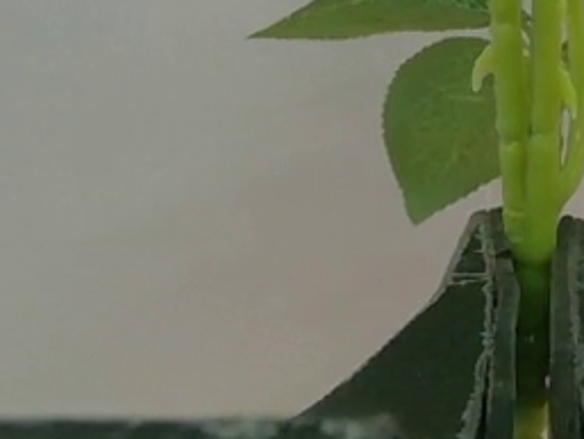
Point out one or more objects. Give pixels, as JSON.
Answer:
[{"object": "held roses", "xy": [530, 19]}]

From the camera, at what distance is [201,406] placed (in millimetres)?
299

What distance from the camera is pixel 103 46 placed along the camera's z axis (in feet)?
0.779

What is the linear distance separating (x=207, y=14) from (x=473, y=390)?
0.562 feet

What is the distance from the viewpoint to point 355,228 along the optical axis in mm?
284

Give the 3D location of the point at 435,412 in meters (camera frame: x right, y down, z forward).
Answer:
(0.011, 0.015, 0.079)

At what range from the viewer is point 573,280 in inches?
4.34

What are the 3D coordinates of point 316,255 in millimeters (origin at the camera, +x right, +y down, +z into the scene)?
(8, 10, 284)

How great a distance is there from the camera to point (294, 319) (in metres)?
0.294

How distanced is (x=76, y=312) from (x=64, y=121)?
53 millimetres

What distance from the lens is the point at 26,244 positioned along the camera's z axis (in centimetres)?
25.8

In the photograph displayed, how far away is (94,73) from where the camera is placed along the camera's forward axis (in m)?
0.241

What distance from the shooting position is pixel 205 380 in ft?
0.968

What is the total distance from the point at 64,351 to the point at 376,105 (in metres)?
0.101
